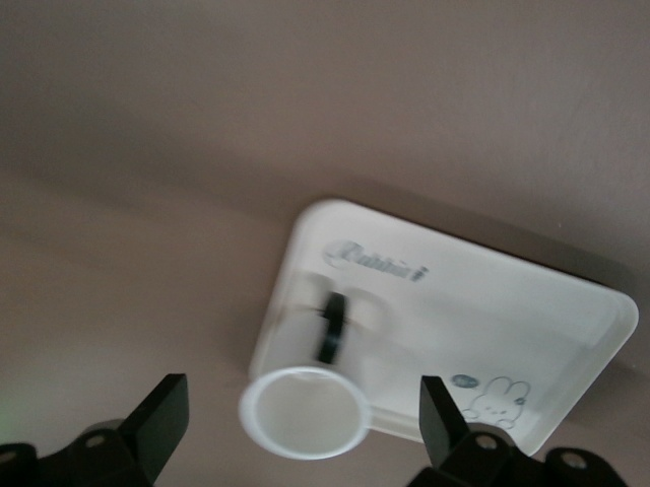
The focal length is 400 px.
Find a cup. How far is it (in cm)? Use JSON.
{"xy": [303, 411], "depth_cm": 34.0}
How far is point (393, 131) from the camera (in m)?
0.29
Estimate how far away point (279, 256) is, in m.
0.34
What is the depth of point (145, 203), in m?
0.33
